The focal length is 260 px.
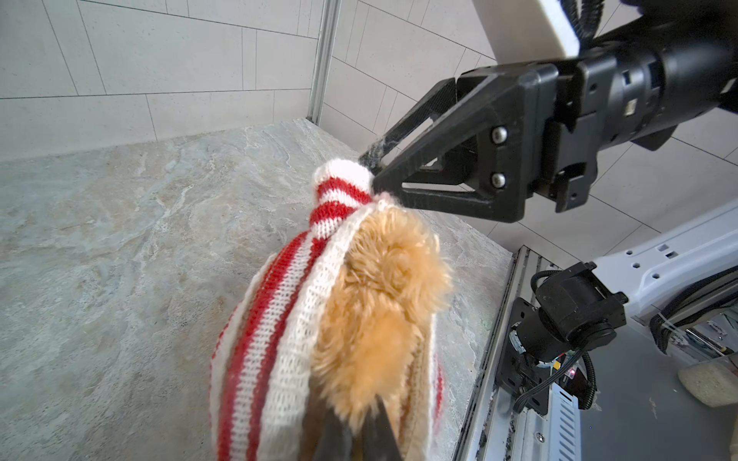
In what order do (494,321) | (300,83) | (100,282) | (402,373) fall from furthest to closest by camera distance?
(300,83) → (494,321) → (100,282) → (402,373)

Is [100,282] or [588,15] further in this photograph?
[100,282]

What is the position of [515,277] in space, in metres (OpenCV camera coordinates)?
(0.339, 0.065, 0.547)

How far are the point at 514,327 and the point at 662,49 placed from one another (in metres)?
0.382

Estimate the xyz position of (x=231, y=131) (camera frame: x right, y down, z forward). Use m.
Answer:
(-0.307, -0.262, 0.634)

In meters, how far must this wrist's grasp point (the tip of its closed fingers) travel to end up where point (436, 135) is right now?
0.114

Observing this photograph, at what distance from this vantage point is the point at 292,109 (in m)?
0.790

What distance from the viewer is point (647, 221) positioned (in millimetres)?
523

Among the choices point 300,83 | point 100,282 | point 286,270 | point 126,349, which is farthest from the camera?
point 300,83

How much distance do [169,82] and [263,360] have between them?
0.643m

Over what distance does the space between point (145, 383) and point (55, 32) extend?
497 mm

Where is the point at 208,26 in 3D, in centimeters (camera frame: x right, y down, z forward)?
(-29.7, -41.2, 51.8)

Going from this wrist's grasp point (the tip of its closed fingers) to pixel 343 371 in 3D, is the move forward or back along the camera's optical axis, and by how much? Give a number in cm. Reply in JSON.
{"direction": "back", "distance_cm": 1.8}

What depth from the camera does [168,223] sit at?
0.394 metres

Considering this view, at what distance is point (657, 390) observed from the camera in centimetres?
44.4

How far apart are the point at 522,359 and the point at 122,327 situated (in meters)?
0.525

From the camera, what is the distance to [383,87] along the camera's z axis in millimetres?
712

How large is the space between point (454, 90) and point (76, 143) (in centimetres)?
63.1

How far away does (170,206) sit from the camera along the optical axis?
41.8 cm

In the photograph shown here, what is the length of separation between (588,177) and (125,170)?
607mm

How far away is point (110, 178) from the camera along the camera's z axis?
16.62 inches

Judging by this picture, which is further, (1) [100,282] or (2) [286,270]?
(1) [100,282]

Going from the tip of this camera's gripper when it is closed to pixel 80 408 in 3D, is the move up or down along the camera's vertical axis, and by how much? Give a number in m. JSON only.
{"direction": "down", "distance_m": 0.085}

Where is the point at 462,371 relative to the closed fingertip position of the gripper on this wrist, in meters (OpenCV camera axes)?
(0.154, 0.118, 0.274)

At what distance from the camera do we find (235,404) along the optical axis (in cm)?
8.9

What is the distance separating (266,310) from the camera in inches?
3.98

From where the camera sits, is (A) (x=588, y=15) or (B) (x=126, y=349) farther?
(B) (x=126, y=349)
